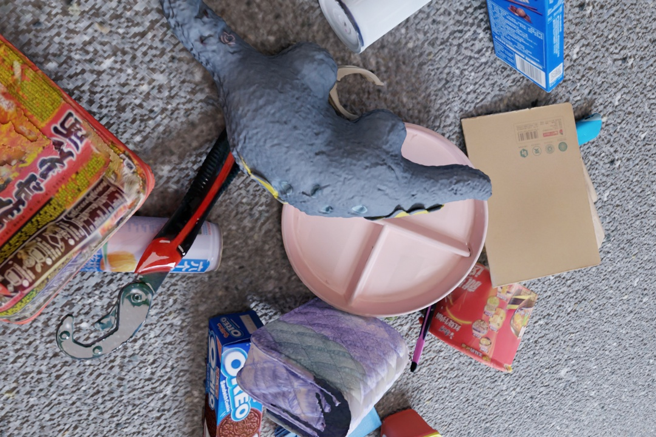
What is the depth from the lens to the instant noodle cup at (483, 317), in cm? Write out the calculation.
Opposite edges: (438, 302), (519, 345)
Real size across the line of sight ≈ 12.1 cm
Apparent size = sqrt((519 - 438)^2 + (345 - 302)^2) = 92 px
Focal length ≈ 560 px
Distance from the camera = focal length * real size / apparent size = 560 * 12.1 / 92 = 73.7 cm
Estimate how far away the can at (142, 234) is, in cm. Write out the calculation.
Opposite edges: (86, 263), (220, 263)
Real size across the line of sight ≈ 12.8 cm
Apparent size = 220 - 86 = 134 px
Distance from the camera = focal length * real size / apparent size = 560 * 12.8 / 134 = 53.5 cm
